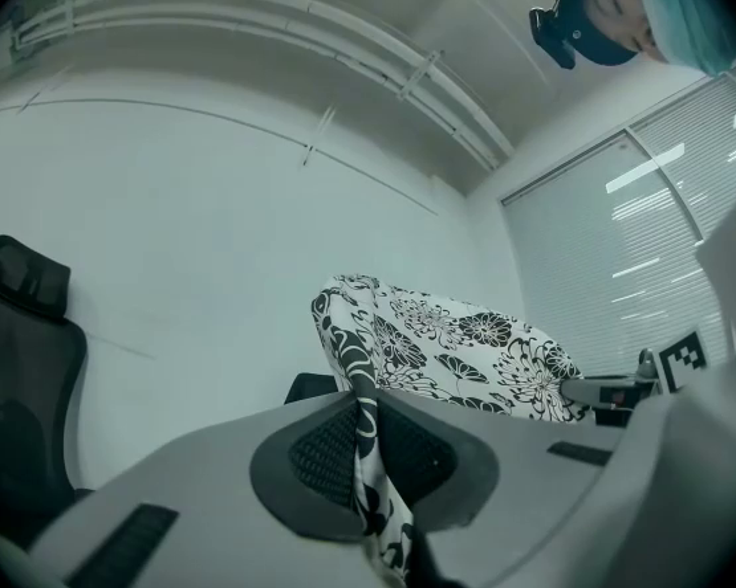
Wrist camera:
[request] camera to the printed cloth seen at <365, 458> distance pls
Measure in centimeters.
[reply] 8.5 cm.
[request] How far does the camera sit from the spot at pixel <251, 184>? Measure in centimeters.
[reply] 61.6 cm.
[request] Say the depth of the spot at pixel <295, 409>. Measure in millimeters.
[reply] 81 mm.
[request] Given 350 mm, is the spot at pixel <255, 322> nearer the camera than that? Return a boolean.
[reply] False
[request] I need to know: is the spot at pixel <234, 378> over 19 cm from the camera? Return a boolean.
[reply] True
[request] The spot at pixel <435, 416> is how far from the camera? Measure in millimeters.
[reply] 74 mm.
